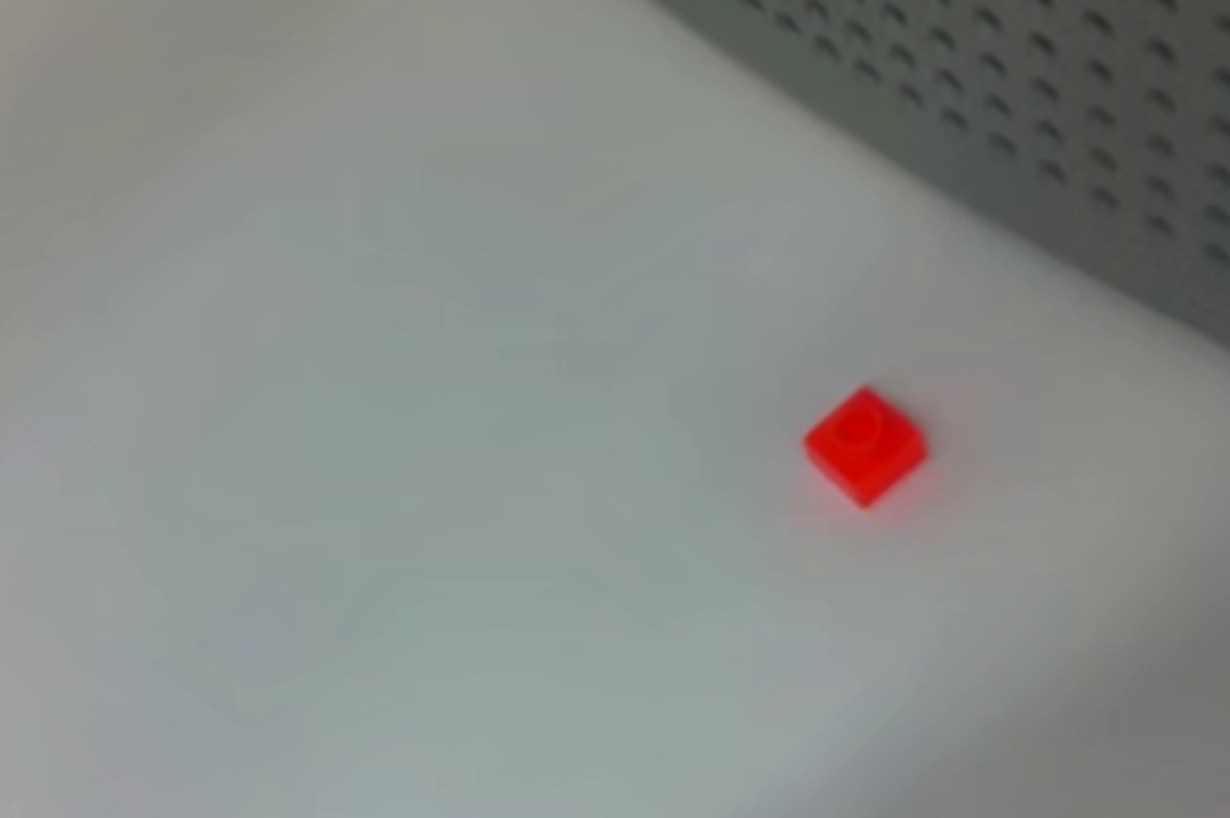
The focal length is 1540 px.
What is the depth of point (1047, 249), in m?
0.287
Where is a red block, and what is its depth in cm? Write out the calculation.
Pixel: (865, 446)
Endpoints: (832, 412), (899, 479)
Size in the image = sqrt((899 - 832)^2 + (479 - 412)^2) = 95 px
Physical size ≈ 1.8 cm
Depth = focal length * physical size / size in the image = 1540 * 1.8 / 95 = 29.2 cm
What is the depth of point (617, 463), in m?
0.319
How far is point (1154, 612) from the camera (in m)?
0.265
